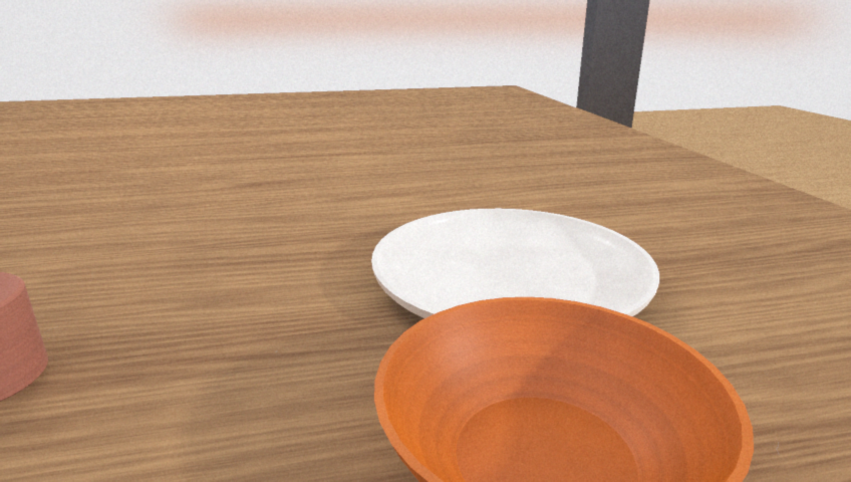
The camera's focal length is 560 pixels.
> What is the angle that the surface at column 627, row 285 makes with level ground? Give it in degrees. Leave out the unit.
20
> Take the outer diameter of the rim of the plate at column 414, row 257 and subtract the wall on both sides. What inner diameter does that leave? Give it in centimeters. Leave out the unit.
16
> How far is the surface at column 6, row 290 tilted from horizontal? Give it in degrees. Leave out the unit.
1
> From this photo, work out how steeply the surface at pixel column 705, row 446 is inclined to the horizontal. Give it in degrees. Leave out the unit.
58
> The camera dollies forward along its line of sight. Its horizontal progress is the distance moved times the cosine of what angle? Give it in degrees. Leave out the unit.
23
